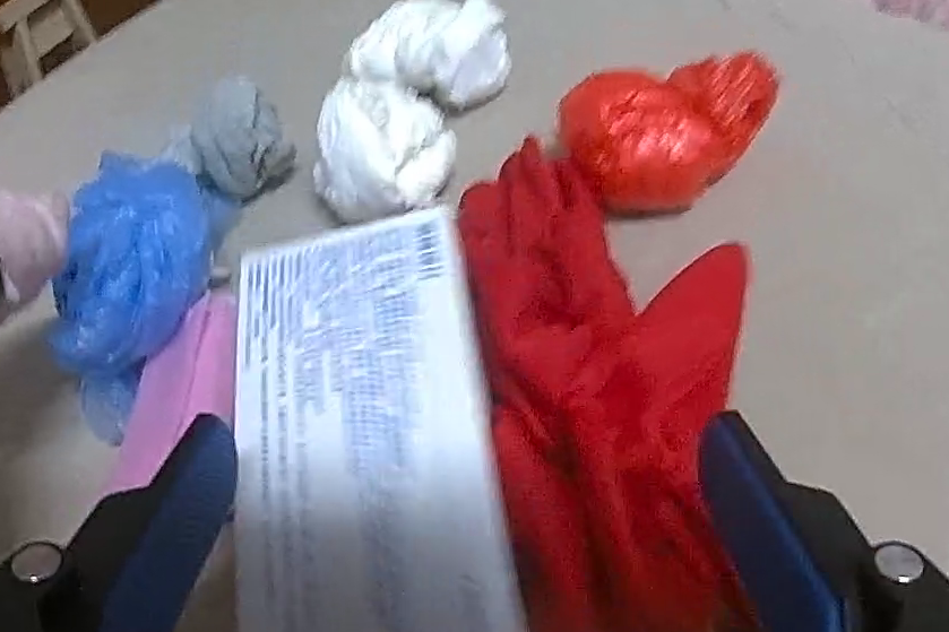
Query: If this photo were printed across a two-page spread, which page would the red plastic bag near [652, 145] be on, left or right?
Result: right
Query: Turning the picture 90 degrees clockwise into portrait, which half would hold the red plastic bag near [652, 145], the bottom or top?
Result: bottom
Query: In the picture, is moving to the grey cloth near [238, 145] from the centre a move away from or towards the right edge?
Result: away from
